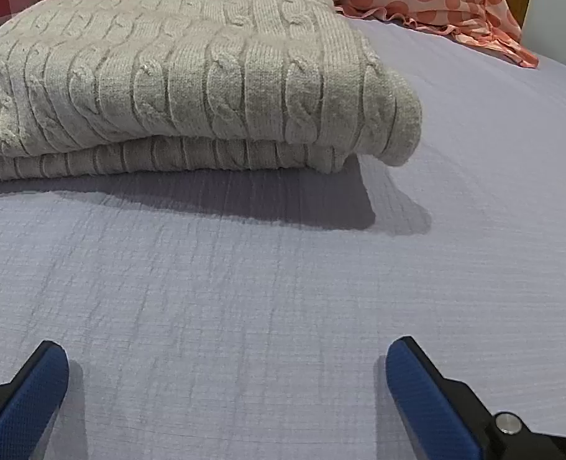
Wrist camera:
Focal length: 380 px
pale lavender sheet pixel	[229, 304]
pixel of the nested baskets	Not in frame.
